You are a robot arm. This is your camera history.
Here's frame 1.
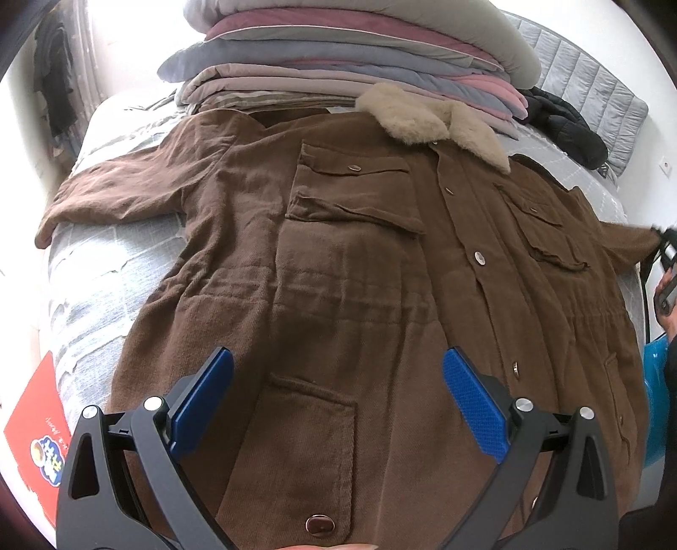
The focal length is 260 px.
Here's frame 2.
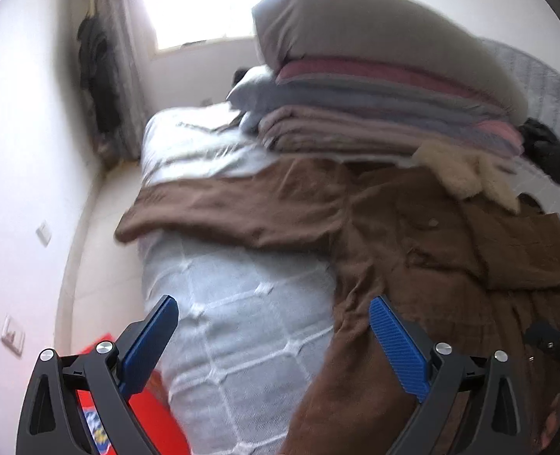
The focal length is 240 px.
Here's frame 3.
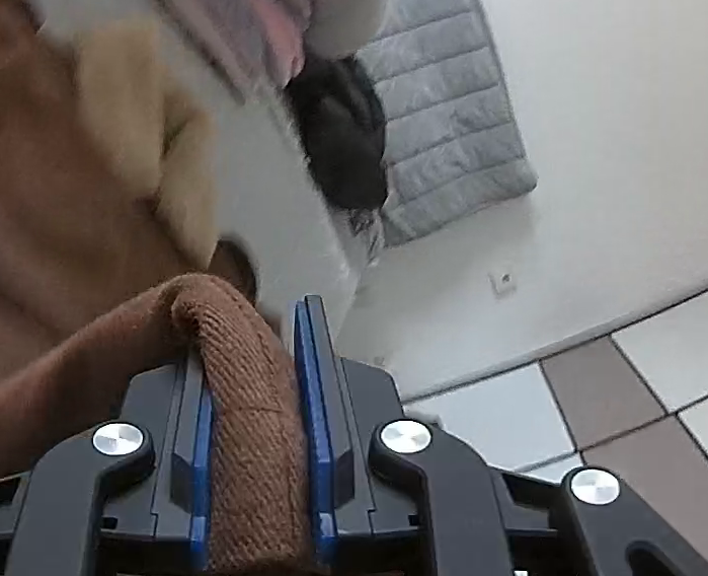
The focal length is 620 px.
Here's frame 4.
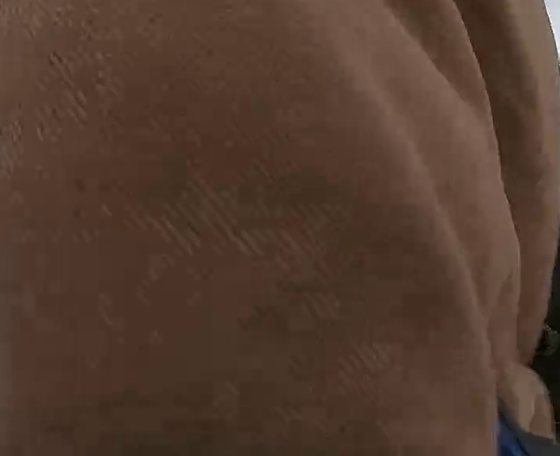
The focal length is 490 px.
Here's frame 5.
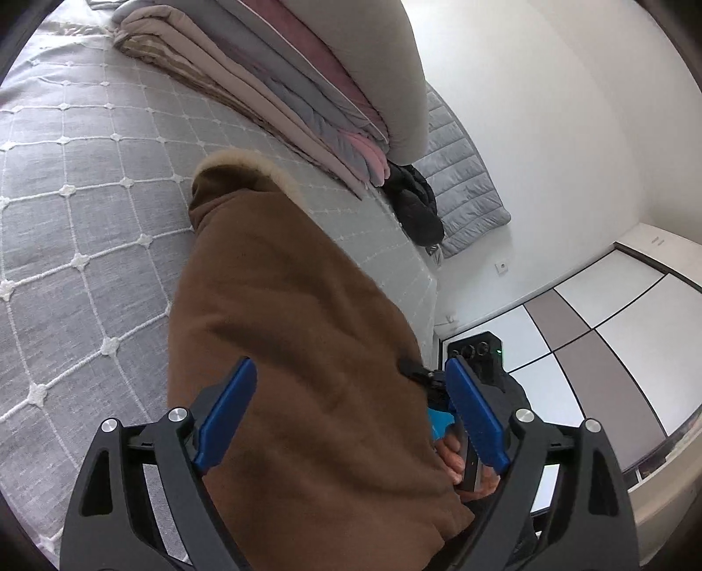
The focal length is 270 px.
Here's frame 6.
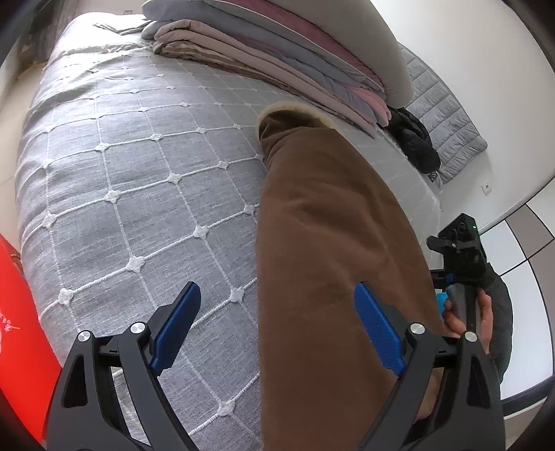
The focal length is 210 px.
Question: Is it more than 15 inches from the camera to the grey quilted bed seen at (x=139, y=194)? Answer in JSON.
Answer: {"result": false}

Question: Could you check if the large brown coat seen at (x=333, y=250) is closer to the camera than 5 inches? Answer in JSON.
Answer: {"result": false}

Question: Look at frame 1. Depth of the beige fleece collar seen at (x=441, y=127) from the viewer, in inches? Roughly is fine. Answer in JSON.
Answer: {"result_in": 13}

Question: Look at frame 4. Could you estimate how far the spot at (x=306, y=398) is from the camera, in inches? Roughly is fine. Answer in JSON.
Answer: {"result_in": 3}

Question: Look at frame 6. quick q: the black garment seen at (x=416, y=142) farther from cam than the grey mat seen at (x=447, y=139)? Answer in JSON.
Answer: {"result": false}

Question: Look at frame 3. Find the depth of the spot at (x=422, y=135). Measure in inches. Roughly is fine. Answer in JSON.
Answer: {"result_in": 87}

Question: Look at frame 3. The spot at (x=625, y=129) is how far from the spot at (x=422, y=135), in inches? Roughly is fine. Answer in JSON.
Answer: {"result_in": 33}

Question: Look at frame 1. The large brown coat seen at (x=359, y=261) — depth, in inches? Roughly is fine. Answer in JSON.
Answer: {"result_in": 7}

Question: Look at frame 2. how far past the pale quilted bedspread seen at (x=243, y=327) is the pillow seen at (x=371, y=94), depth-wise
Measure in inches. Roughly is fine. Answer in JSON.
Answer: {"result_in": 11}

